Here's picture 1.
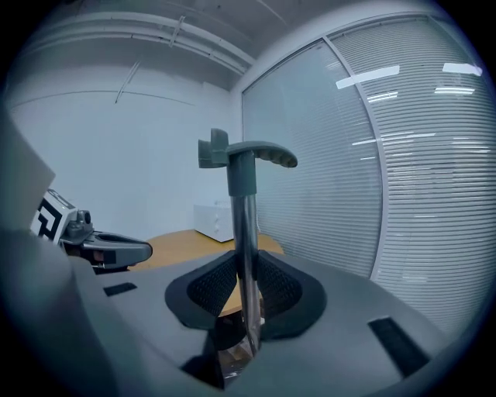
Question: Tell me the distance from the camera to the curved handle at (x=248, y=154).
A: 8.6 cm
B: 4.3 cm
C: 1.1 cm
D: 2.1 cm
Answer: A

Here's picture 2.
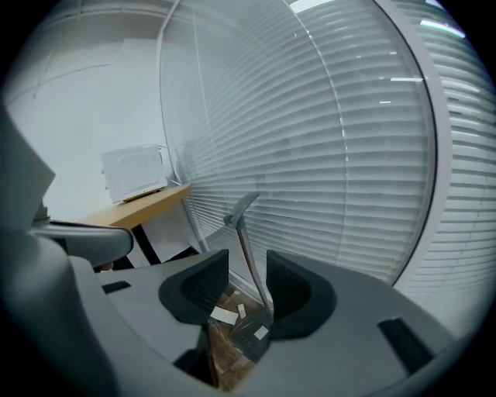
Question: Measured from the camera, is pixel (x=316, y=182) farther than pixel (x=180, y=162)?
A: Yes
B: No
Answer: B

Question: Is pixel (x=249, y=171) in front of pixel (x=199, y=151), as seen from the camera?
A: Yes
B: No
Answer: A

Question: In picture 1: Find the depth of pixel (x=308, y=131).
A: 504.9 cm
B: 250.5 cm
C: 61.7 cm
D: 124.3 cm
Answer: C

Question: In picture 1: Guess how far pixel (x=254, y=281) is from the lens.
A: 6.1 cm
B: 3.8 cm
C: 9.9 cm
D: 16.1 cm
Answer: C

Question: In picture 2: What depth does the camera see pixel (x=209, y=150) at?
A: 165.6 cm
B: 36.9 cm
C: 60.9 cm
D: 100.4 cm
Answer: B

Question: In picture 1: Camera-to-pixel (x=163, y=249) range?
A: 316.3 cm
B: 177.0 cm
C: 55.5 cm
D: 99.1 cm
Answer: C

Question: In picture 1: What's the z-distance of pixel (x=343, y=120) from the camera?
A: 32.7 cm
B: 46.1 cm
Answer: B

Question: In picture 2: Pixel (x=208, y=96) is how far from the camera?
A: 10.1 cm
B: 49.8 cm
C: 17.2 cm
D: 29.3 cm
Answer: D

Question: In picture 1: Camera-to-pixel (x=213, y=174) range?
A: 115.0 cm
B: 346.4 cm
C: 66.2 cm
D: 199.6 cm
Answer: A

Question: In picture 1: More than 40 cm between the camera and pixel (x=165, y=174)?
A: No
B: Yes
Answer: B

